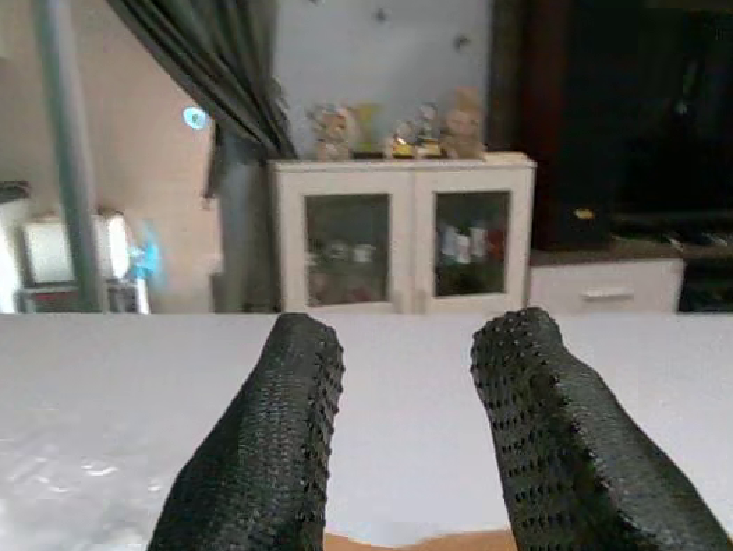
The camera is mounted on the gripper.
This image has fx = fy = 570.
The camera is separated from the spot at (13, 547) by 0.325 metres.
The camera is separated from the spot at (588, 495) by 0.060 metres.
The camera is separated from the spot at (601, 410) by 0.068 metres.
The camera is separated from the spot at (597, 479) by 0.060 metres.
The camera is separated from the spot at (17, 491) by 0.375 metres.
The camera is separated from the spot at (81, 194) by 1.567 metres.
